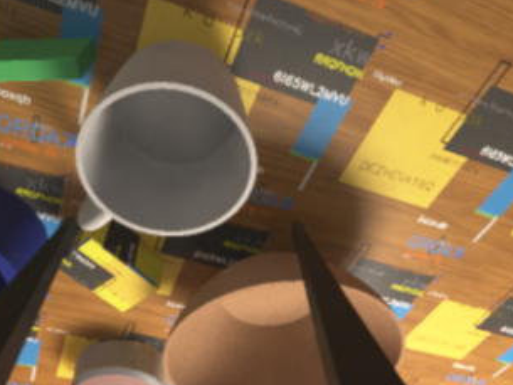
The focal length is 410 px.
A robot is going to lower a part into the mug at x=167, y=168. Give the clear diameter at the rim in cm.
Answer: 8
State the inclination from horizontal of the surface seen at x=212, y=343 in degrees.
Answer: 53
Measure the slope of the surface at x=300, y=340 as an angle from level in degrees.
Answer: 49
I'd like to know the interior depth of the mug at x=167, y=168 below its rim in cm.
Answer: 6
